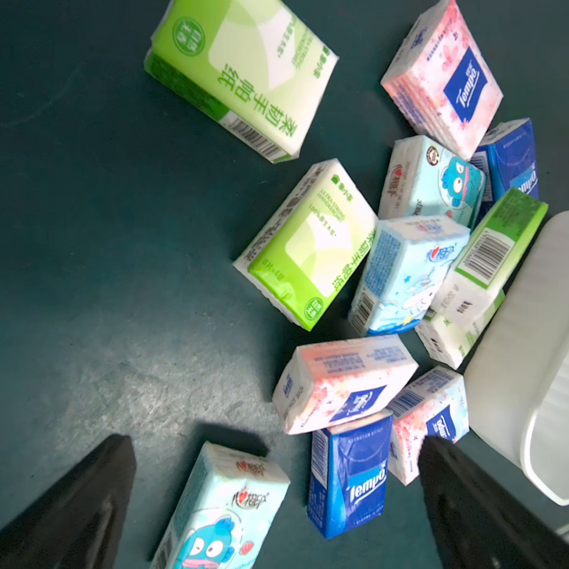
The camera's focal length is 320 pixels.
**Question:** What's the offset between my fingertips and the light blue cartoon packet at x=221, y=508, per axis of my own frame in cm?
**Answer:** 3.0 to the left; 8.8 down; 3.5 forward

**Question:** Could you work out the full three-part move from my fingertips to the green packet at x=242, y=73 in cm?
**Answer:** 1.6 to the left; 9.9 up; 9.3 forward

